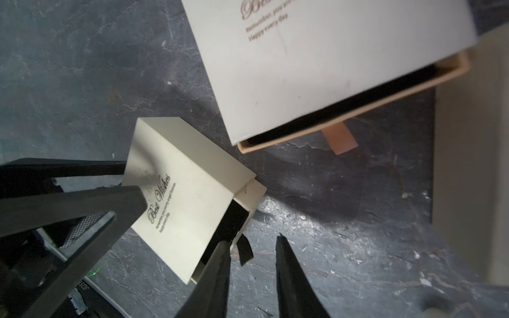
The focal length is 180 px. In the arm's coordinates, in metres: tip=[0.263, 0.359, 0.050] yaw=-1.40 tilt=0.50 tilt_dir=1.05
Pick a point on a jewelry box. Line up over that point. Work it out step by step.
Jewelry box: pixel (187, 198)
Going straight down, the gripper lands at: (272, 220)
Error right in the image ≈ -0.045 m
Error up in the image ≈ 0.022 m
Image right, in the arm's axes = (cos(yaw), sin(yaw)) = (cos(-1.40), sin(-1.40)) = (0.170, -0.985)
Image up, in the arm's axes = (-sin(yaw), cos(yaw)) = (0.985, 0.170)
Move = error right * image right + error up * image up = -0.045 * (0.170, -0.985) + 0.022 * (0.985, 0.170) = (0.014, 0.048) m
Goal = tip + move = (0.263, 0.359) + (0.014, 0.048) = (0.277, 0.407) m
Distance to move = sqrt(0.014^2 + 0.048^2) = 0.050 m
Lined up before the move (within 0.02 m)? 0.050 >= 0.02, so no
